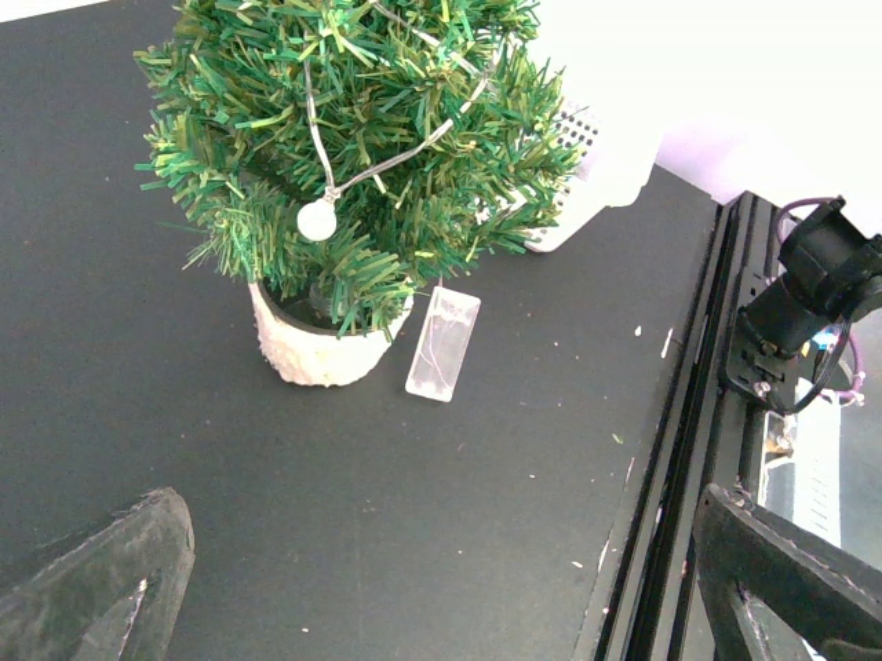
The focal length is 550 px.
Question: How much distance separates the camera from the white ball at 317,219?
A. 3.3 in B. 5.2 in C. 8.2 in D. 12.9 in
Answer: C. 8.2 in

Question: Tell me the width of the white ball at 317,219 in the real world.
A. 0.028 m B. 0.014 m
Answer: B. 0.014 m

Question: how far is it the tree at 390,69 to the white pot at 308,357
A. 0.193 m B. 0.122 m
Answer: A. 0.193 m

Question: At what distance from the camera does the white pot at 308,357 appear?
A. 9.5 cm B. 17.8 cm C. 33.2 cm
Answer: C. 33.2 cm

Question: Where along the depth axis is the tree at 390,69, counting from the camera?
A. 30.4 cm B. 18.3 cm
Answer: B. 18.3 cm

